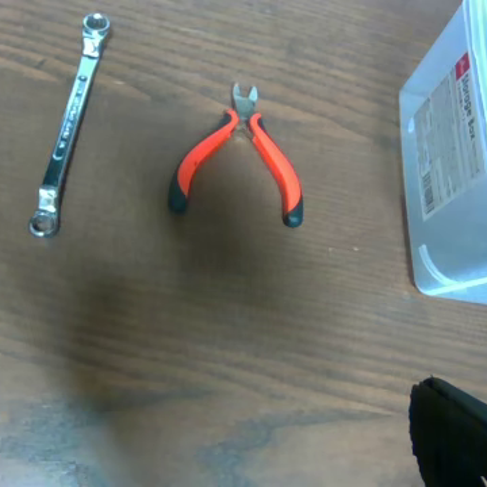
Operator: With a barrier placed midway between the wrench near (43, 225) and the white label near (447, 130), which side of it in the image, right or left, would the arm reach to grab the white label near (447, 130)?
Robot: right
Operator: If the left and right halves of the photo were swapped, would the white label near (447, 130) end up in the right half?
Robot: no
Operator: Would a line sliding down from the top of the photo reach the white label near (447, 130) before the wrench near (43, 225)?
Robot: yes
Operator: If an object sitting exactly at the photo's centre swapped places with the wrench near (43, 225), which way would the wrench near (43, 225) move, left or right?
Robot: right
